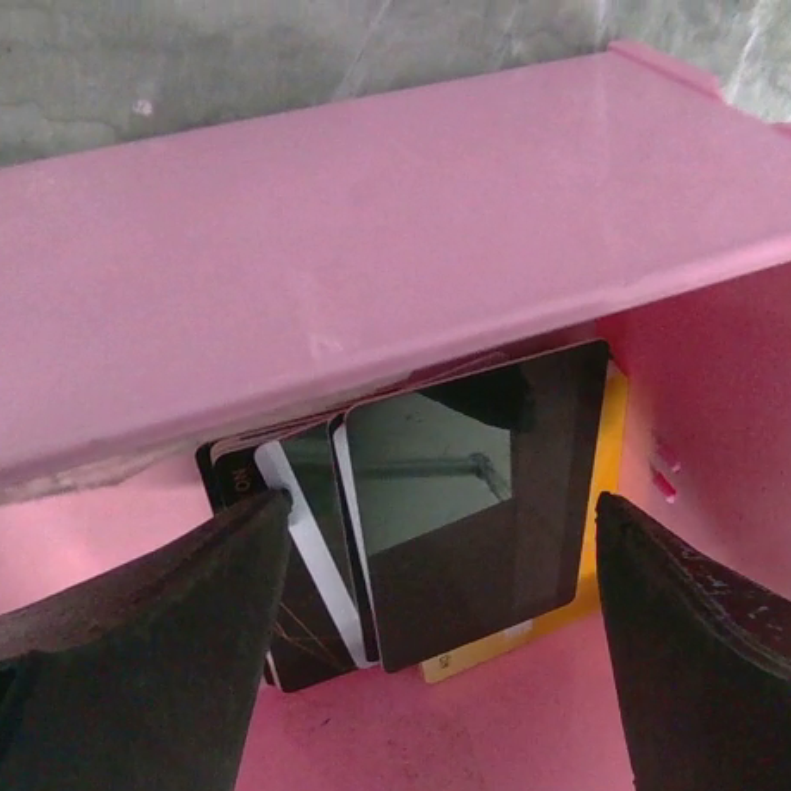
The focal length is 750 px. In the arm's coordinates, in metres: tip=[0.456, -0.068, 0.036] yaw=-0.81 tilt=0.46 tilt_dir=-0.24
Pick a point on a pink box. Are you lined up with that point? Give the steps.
Pink box: pixel (16, 323)
Where the gripper would land: (424, 481)
Gap right in the image ≈ -0.053 m
Gap up in the image ≈ 0.067 m
Image right, in the arm's axes = (cos(yaw), sin(yaw)) = (cos(-0.81), sin(-0.81)) = (0.689, -0.724)
Image up, in the arm's axes = (-sin(yaw), cos(yaw)) = (0.724, 0.689)
Move = gap right × image right + gap up × image up = -0.053 × (0.689, -0.724) + 0.067 × (0.724, 0.689) = (0.012, 0.085) m
Goal = tip + move = (0.456, -0.068) + (0.012, 0.085) = (0.468, 0.017) m
Distance to move = √(0.012² + 0.085²) = 0.086 m
Lined up (within 0.02 m)? 0.086 ≥ 0.02, so no
